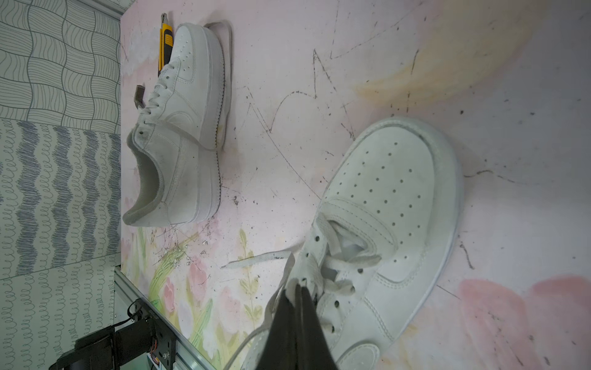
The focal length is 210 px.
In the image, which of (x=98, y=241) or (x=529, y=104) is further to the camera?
(x=98, y=241)

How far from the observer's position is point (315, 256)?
14.0 centimetres

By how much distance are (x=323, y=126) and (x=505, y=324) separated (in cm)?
20.3

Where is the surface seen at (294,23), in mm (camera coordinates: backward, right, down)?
(-243, 3, -172)

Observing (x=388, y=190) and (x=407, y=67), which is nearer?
(x=388, y=190)

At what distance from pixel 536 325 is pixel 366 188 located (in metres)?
0.137

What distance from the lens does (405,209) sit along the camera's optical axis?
0.426 ft

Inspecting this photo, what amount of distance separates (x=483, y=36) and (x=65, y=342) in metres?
1.031

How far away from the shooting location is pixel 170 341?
41.7 cm

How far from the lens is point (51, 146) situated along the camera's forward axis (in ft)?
1.758

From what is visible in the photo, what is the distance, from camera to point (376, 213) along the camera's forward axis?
13.2cm

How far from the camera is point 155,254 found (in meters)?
0.479

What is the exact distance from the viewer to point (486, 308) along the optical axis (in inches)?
5.84

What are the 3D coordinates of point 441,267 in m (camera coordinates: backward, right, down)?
(-0.142, 0.103, 0.056)

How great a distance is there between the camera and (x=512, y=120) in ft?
0.457

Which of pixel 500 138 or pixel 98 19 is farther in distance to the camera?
pixel 98 19

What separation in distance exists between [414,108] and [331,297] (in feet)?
0.503

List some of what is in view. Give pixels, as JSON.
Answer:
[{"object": "lace strand", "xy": [289, 272]}]
